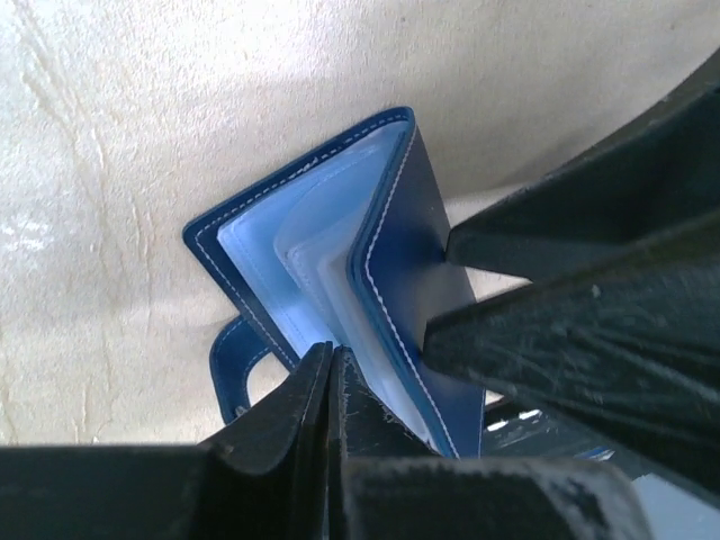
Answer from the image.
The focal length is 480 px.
Input: Report the depth value at the point at (333, 188).
Output: About 15.6 centimeters
Input: The point at (407, 237) is how far from the camera?
Output: About 14.0 centimeters
Input: Find the real distance, not the image one, between the point at (323, 366) and the point at (566, 262).
Output: About 8.1 centimeters
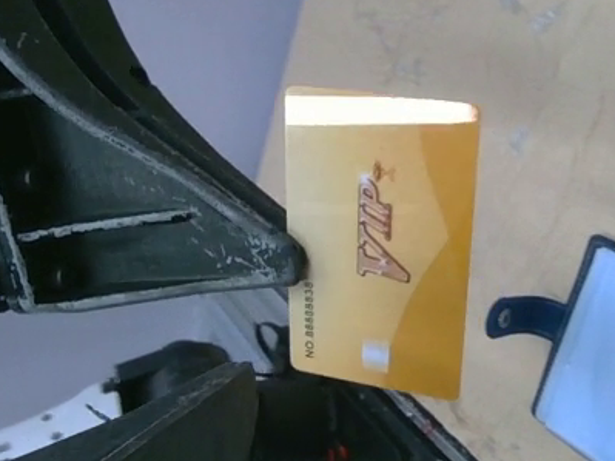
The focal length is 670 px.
Input: Report the depth value at the point at (558, 378).
Output: About 31.4 centimeters
Input: The point at (187, 407) is how far from the camera?
Output: About 11.4 centimeters
Input: Find the real distance, not the image one, between the point at (62, 99) and the point at (558, 378).
Output: About 24.7 centimeters
